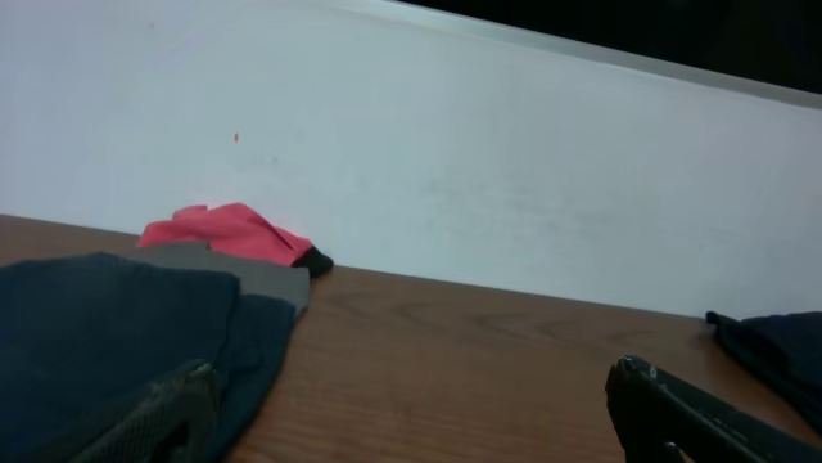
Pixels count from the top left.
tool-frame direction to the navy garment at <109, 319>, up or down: down
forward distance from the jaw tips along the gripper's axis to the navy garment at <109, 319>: 22.8 cm
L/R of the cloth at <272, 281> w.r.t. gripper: left
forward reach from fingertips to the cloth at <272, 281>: 36.0 cm
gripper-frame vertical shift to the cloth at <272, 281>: 20.5 cm down
